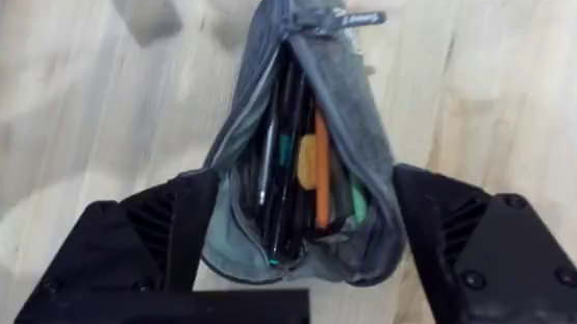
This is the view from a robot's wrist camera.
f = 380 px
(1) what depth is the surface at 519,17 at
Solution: Approx. 300 millimeters
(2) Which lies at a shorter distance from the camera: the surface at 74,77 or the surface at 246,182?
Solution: The surface at 246,182
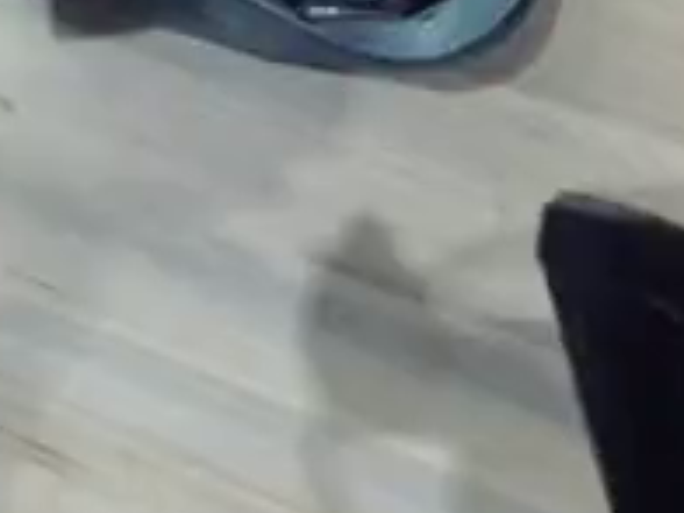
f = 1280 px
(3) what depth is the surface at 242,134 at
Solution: Approx. 498 millimeters
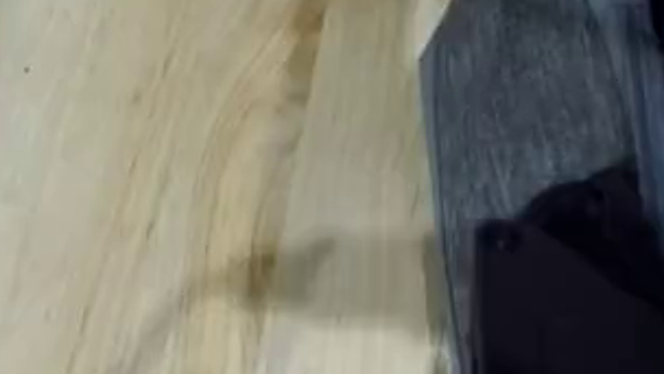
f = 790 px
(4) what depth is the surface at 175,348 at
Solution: Approx. 287 millimeters
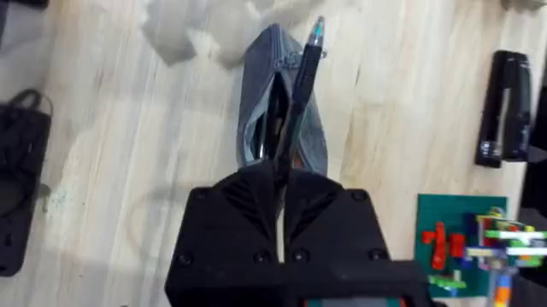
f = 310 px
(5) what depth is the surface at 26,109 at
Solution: Approx. 368 millimeters
